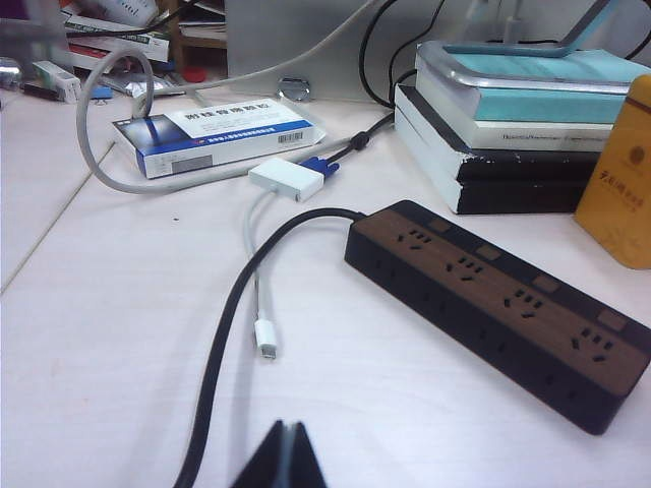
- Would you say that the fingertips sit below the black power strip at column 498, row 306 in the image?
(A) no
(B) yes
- (B)
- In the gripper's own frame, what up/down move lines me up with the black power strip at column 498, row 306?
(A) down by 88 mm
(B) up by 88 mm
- (A)
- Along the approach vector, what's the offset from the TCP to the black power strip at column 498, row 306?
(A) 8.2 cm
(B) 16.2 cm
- (B)
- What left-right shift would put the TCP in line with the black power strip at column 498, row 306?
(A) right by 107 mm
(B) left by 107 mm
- (A)
